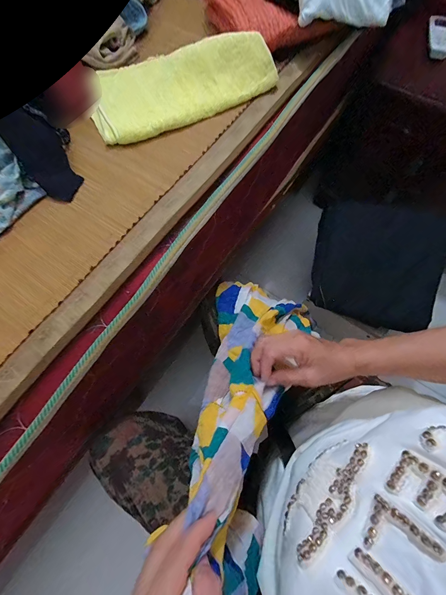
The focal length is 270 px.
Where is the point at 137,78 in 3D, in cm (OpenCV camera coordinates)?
(-16.9, -43.3, 54.2)

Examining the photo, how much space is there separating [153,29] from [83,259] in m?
0.612

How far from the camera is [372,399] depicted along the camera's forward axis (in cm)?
38.9

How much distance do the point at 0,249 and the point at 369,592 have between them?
0.576m

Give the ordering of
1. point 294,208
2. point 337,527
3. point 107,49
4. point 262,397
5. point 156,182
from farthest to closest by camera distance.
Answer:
1. point 294,208
2. point 107,49
3. point 156,182
4. point 262,397
5. point 337,527

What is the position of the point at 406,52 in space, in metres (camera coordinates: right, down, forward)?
(0.462, -0.614, 0.687)

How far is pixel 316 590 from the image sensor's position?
0.207 m

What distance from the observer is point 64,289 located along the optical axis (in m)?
0.391

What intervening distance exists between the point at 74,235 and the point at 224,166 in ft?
0.880

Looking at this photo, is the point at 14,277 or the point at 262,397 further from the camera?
the point at 14,277

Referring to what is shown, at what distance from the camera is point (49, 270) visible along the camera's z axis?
1.326ft

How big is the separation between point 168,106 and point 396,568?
66.1 cm

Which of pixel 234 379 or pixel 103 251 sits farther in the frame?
pixel 103 251

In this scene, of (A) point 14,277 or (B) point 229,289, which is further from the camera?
(B) point 229,289

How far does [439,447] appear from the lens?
0.673ft

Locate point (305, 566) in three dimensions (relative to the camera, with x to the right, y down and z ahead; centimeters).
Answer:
(6.7, 21.9, 22.3)

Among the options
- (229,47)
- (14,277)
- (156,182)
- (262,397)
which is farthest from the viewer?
(229,47)

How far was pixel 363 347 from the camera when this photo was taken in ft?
1.149

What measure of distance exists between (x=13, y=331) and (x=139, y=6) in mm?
721

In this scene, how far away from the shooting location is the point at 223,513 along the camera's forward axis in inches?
9.59

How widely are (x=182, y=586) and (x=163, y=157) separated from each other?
1.760 ft

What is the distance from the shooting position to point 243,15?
52.1cm

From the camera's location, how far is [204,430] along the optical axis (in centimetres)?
33.2
